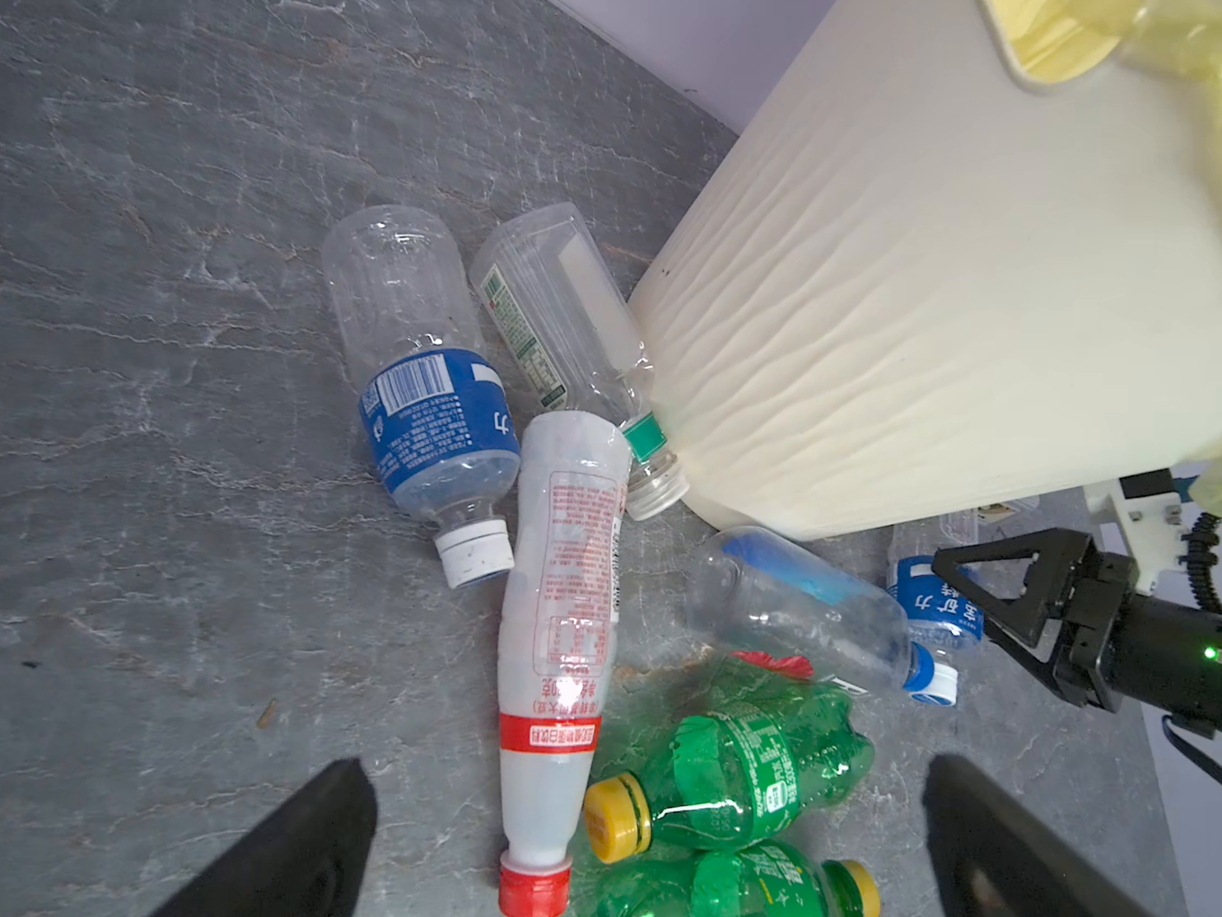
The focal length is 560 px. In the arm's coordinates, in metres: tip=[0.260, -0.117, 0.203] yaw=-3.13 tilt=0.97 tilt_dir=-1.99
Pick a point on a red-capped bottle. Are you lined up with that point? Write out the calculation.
Red-capped bottle: pixel (559, 642)
Going straight down, the gripper lands at: (404, 750)
Offset right in the image: about 0.047 m
Offset up in the image: about 0.040 m
Image right, in the arm's axes = (cos(yaw), sin(yaw)) = (cos(-3.13), sin(-3.13)) = (-1.000, -0.012)
Image up, in the arm's axes = (-sin(yaw), cos(yaw)) = (0.012, -1.000)
Move = offset right * image right + offset up * image up = 0.047 * (-1.000, -0.012) + 0.040 * (0.012, -1.000) = (-0.047, -0.041) m
Target = tip + move = (0.260, -0.117) + (-0.047, -0.041) = (0.213, -0.158) m
Distance to move = sqrt((-0.047)^2 + (-0.041)^2) = 0.062 m
Lined up (within 0.02 m)? 0.062 >= 0.02, so no
